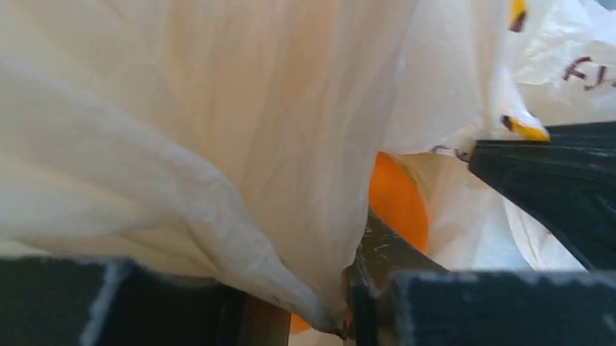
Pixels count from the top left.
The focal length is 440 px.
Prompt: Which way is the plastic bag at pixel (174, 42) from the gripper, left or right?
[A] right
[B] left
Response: [B] left

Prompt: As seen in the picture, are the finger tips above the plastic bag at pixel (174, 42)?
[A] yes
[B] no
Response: [B] no

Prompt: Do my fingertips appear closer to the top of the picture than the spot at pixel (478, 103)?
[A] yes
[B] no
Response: [B] no

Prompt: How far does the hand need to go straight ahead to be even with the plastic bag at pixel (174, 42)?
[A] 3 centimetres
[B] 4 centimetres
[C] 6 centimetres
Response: [C] 6 centimetres

